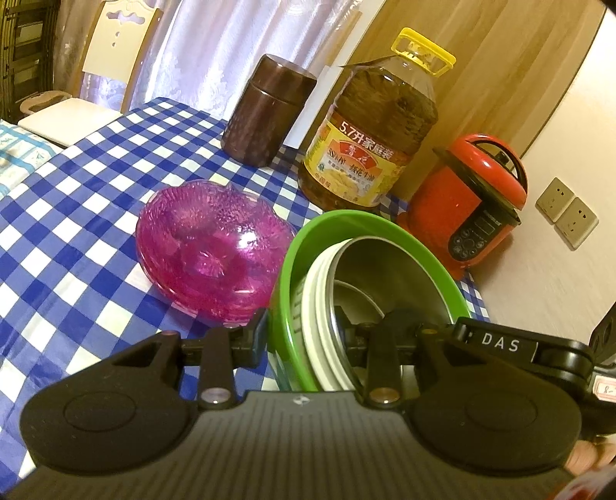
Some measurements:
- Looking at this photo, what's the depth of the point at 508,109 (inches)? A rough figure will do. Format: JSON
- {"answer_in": 20}
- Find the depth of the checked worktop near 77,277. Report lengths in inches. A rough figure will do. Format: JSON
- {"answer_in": 8}
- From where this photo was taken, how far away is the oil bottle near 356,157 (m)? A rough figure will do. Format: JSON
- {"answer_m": 0.43}
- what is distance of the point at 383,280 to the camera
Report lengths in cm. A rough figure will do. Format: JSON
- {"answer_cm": 19}
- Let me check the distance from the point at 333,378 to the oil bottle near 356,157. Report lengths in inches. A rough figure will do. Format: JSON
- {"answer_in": 15}
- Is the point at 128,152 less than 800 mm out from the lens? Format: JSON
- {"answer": true}
